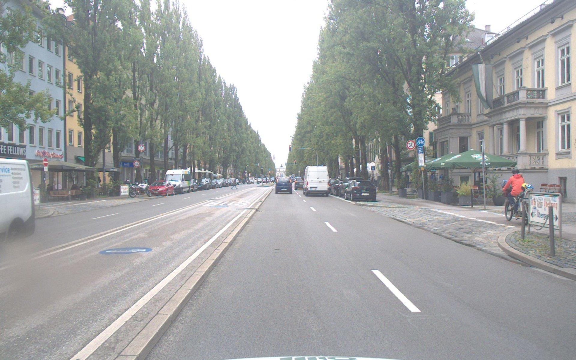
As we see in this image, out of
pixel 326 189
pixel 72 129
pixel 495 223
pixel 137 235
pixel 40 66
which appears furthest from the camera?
pixel 72 129

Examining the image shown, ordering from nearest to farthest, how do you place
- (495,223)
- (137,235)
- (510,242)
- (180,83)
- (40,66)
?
(510,242) → (137,235) → (495,223) → (40,66) → (180,83)

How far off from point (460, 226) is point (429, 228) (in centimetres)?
93

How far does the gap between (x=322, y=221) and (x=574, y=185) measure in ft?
57.8

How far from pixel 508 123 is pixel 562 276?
29176 millimetres

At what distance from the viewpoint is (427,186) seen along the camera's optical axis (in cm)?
3096

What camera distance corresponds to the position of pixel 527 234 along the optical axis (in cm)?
1226

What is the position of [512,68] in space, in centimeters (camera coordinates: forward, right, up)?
(3426, 1555, 730)

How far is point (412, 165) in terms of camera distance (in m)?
34.7

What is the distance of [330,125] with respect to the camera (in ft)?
232

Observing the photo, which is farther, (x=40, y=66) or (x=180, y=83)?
(x=180, y=83)

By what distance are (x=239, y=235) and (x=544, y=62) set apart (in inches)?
1013

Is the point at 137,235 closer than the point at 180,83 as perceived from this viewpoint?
Yes

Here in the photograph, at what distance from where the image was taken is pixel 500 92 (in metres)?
36.7

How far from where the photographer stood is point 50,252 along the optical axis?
9.60 m

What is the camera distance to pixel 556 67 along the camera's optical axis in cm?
2868

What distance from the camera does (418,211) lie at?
2084 cm

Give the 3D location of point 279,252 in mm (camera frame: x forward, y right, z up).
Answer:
(9942, -266, -1469)

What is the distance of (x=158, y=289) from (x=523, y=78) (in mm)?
32598

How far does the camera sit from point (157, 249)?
9671 millimetres

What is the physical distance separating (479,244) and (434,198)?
1929 centimetres

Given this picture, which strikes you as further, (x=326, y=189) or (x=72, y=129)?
(x=72, y=129)

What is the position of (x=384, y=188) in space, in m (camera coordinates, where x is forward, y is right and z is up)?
(47.67, 9.02, -1.10)
